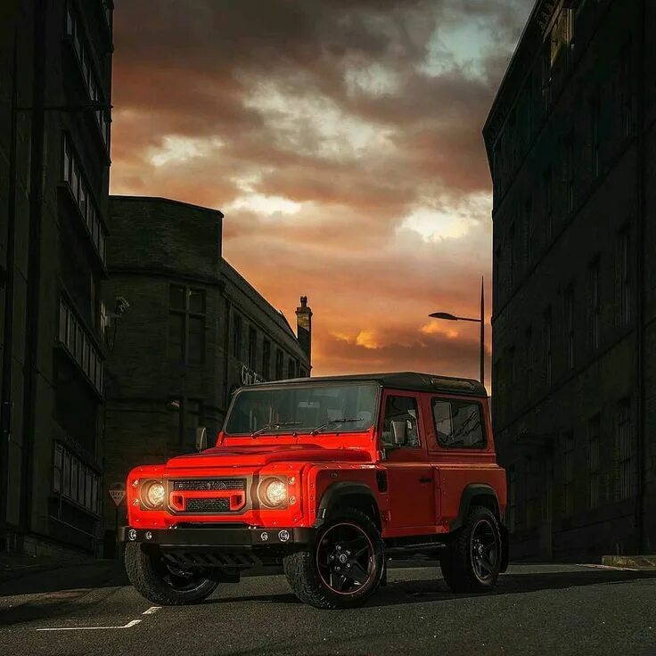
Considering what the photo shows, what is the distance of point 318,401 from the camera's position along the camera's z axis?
13.7 metres

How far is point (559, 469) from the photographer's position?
39.2 metres

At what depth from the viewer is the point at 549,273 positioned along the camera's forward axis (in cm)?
4184

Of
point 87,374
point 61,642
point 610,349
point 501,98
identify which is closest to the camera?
point 61,642

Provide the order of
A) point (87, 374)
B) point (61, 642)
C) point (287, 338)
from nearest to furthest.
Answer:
point (61, 642) → point (87, 374) → point (287, 338)

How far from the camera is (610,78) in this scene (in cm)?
3450

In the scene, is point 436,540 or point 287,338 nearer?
point 436,540

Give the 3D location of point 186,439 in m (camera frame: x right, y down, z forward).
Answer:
(-5.47, 4.33, 51.62)

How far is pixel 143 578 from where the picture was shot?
12.9 metres

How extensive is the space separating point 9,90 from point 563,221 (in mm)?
17171

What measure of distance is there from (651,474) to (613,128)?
953 cm

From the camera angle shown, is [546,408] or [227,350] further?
[227,350]

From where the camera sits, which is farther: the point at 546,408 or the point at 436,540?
the point at 546,408

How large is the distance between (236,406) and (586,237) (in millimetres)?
23959

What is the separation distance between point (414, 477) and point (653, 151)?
1866 cm

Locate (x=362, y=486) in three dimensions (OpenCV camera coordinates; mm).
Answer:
(322, 1487, 12539)

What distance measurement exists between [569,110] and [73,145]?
47.2ft

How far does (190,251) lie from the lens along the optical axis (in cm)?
5381

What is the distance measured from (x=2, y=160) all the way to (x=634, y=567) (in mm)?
15568

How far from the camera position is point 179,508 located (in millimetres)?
12641

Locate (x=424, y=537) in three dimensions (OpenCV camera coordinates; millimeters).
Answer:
(1003, 2167, 13836)

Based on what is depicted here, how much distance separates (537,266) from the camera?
43.9 m

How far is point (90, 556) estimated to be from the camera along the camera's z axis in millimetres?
39969
